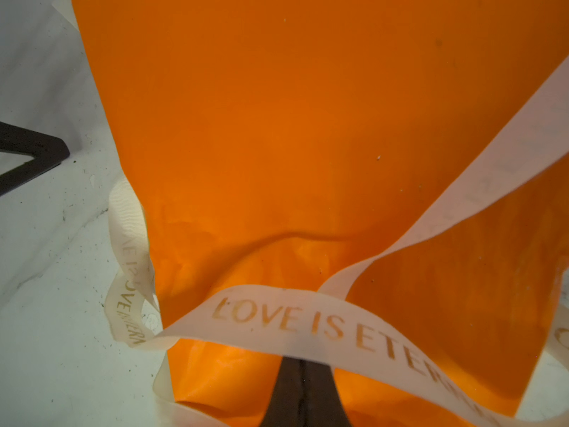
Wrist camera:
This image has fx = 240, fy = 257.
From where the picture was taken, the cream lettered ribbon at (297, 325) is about 9.1 cm away.
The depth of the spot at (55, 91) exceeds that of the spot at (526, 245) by 13.7 cm.
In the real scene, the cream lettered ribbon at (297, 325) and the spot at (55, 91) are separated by 30.5 cm, point to point.
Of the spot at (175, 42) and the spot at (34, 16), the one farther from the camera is the spot at (34, 16).
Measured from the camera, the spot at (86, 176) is 23.1 cm away.
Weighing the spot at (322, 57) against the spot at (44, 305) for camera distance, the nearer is the spot at (322, 57).
